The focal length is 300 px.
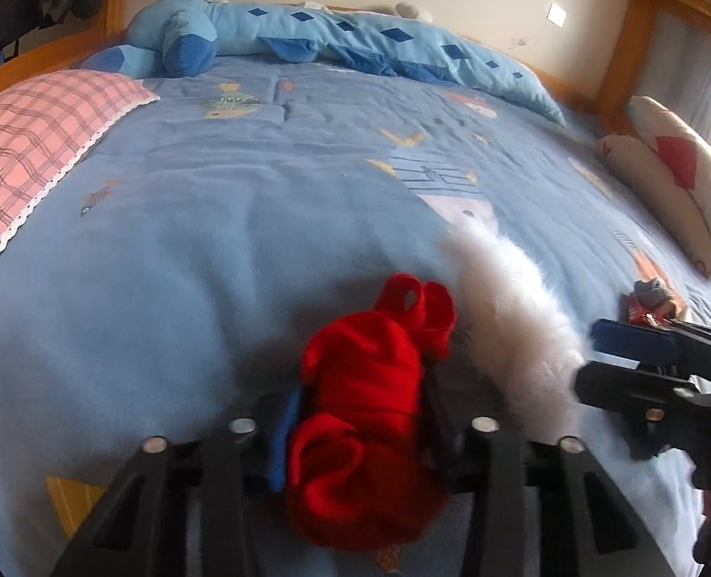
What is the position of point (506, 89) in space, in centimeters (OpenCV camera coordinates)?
(47.1, -63.5, 72.3)

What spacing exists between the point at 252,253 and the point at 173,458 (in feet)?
0.39

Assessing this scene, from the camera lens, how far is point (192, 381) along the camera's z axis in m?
0.11

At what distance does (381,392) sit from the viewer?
0.294 ft

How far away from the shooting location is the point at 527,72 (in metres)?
0.69

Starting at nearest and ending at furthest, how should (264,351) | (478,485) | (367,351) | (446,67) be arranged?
(478,485) → (367,351) → (264,351) → (446,67)

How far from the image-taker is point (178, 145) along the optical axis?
9.67 inches

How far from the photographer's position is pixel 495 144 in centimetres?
41.6

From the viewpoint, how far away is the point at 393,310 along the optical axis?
11.8 cm

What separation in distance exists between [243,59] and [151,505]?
83.7 centimetres

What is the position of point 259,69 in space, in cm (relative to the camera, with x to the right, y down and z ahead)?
(-21.6, -48.6, 52.2)

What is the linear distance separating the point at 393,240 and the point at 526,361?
4.46 inches

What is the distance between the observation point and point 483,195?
26.6 centimetres

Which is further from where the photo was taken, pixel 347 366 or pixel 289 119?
pixel 289 119

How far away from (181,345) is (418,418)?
0.10 meters

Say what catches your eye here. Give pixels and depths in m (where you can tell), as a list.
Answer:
- white cushion (682, 180)
- bunched red cloth (361, 407): 0.087 m
- blue fish-print bedspread (213, 285): 0.143 m
- white fluff (510, 309): 0.112 m

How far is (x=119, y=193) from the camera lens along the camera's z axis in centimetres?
18.1

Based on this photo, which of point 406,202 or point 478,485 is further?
point 406,202
